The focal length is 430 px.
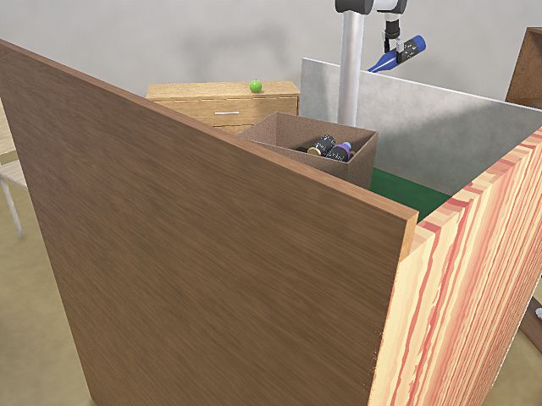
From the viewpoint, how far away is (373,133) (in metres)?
1.49

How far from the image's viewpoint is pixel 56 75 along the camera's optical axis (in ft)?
2.54

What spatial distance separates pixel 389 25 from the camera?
1.81m

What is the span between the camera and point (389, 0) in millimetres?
1599

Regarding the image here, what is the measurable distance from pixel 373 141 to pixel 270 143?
0.41m

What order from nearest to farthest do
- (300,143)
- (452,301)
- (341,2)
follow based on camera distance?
(452,301) < (341,2) < (300,143)

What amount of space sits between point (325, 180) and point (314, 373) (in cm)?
25.9

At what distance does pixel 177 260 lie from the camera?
693 millimetres

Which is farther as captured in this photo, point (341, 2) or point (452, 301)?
point (341, 2)

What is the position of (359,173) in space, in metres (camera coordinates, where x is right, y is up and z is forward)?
(0.286, 0.094, 1.399)

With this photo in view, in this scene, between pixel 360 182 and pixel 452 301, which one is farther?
pixel 360 182

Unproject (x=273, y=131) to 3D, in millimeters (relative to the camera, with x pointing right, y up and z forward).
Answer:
(11, 275, 1660)

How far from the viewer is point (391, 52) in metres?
1.96

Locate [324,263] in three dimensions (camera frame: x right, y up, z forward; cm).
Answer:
(5.5, -6.2, 44.6)

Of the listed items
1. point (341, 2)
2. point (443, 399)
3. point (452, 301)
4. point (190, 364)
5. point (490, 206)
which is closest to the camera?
point (490, 206)

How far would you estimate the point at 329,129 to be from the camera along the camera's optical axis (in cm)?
156.3

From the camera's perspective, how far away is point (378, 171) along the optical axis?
171.7cm

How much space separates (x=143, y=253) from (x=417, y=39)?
169.6 centimetres

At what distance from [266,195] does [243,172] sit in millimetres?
40

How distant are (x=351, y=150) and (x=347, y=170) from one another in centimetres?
31.4

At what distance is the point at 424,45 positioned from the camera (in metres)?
1.97

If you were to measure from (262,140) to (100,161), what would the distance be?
878 millimetres

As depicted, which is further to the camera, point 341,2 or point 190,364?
point 341,2
